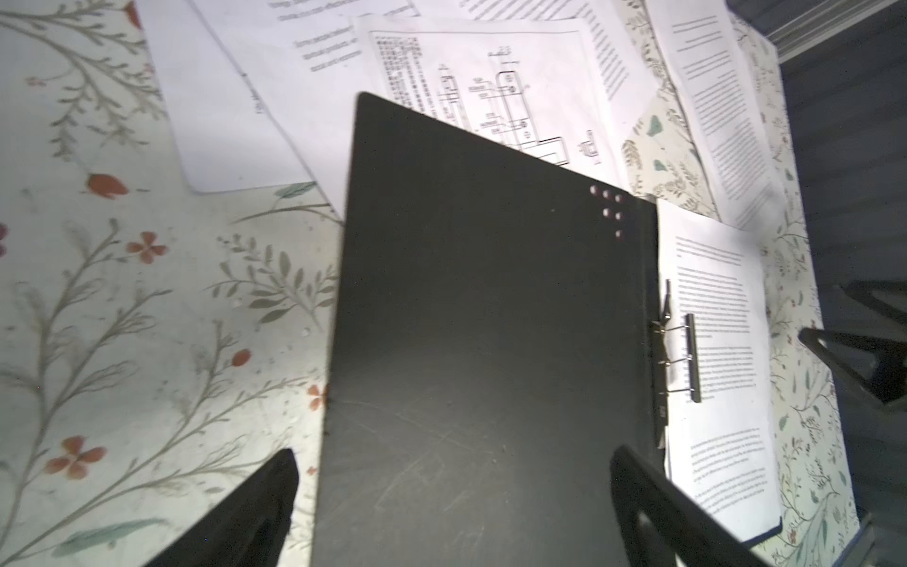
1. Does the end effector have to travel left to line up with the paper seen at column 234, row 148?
Yes
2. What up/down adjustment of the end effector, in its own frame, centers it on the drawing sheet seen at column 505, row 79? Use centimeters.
Up 10.8 cm
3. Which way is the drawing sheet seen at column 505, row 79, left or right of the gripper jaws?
Right
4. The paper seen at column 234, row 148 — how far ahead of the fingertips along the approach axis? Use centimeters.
9.9 cm
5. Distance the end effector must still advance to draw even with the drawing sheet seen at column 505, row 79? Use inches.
8.2 in
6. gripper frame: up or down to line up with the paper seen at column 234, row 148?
Up
